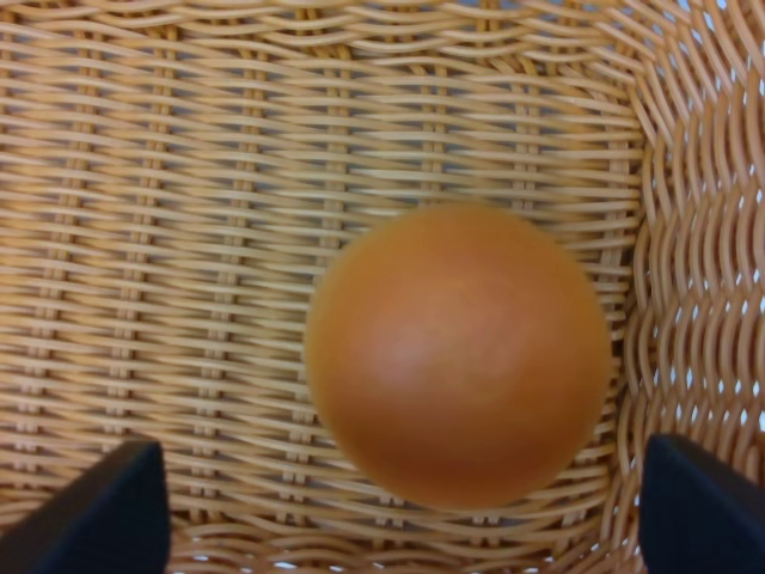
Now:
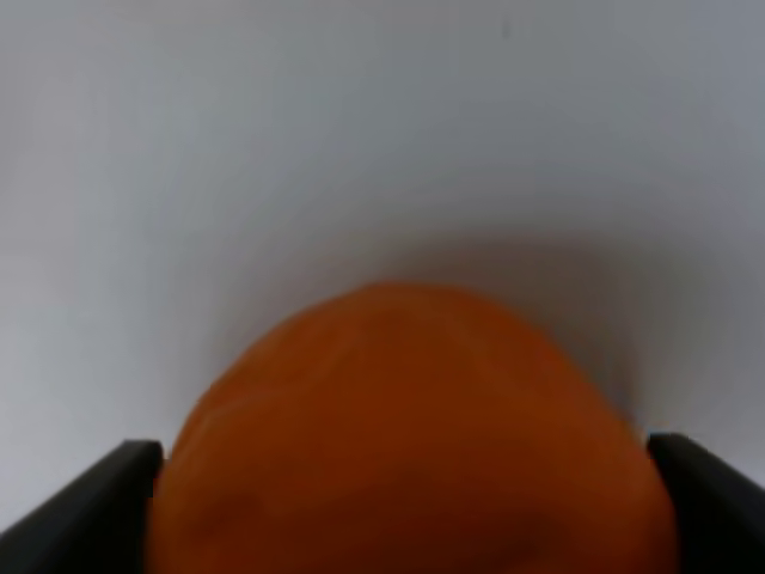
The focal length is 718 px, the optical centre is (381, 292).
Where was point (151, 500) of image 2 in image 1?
on the gripper
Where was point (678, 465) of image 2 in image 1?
on the gripper
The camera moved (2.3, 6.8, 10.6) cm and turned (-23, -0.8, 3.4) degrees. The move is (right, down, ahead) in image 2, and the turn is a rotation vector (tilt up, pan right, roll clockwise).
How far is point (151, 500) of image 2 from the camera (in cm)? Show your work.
Same point in image 1: it moves with the camera, so can't triangulate
Estimated depth ≈ 11.0 cm
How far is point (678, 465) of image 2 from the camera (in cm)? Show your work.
Same point in image 1: it moves with the camera, so can't triangulate
Estimated depth ≈ 10.4 cm
